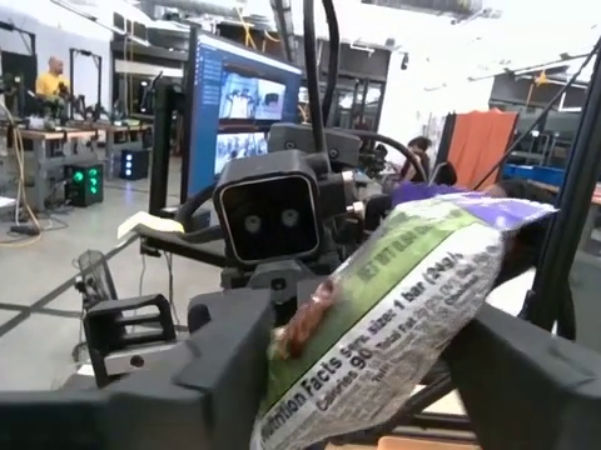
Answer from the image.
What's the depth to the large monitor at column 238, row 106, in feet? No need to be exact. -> About 4 ft.
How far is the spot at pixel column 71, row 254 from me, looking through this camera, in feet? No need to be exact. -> About 11 ft.
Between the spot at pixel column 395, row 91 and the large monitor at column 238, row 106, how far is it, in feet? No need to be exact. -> About 16 ft.
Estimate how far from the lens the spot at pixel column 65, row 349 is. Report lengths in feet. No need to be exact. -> About 7 ft.
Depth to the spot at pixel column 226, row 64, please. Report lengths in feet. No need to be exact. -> About 4 ft.
